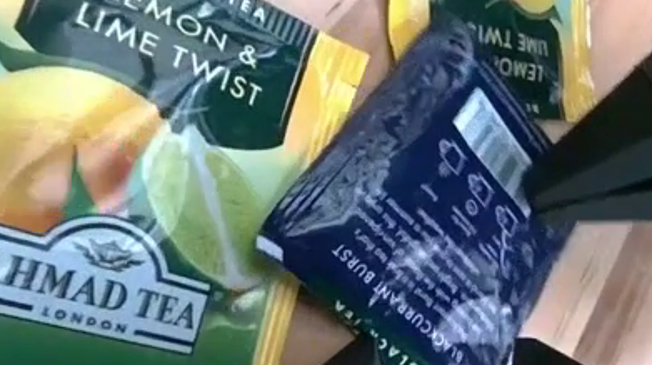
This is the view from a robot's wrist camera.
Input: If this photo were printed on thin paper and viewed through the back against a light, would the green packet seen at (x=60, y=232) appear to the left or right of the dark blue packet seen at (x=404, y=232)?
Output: right
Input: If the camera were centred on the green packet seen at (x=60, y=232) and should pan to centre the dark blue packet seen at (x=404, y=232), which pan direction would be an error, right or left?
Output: left
